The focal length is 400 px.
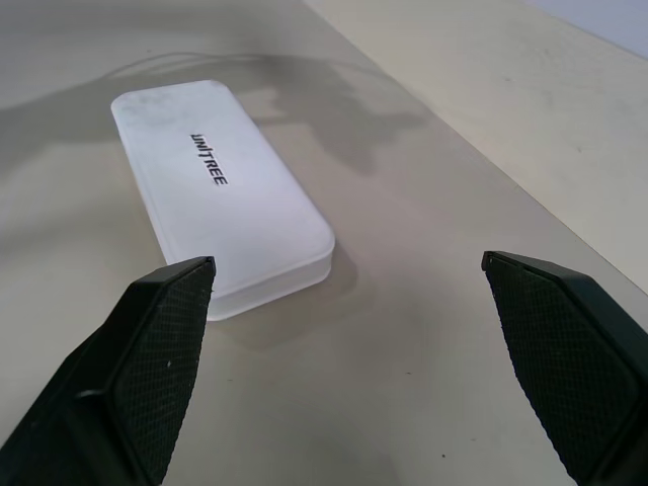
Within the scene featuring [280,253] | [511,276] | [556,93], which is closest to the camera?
[511,276]

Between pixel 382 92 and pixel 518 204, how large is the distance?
0.162m

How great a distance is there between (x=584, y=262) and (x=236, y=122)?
0.243m

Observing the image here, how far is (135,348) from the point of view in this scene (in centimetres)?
6.1

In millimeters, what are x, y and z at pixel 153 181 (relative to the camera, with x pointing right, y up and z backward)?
(-95, 35, -228)

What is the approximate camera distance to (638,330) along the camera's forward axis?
0.207ft

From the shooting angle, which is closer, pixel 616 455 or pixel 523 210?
pixel 616 455

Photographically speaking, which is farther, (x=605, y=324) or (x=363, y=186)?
(x=363, y=186)

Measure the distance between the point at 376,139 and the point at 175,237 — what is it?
0.179 meters

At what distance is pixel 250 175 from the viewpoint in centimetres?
24.0

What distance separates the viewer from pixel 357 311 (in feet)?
0.666

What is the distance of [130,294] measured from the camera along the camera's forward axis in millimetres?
71

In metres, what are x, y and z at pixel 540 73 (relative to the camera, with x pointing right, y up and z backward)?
(0.179, 0.136, -0.319)

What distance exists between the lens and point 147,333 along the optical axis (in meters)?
0.065

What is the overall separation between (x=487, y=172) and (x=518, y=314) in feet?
0.792

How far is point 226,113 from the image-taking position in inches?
10.93

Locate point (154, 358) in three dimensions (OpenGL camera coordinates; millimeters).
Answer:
(-28, -20, -67)

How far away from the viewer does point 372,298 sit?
20.9cm

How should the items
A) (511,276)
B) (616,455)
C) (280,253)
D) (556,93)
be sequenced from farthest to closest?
(556,93) → (280,253) → (511,276) → (616,455)

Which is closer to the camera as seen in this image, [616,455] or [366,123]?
[616,455]

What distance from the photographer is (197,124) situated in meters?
0.266

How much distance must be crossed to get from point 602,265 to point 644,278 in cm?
2.6

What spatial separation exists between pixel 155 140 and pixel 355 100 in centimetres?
17.9
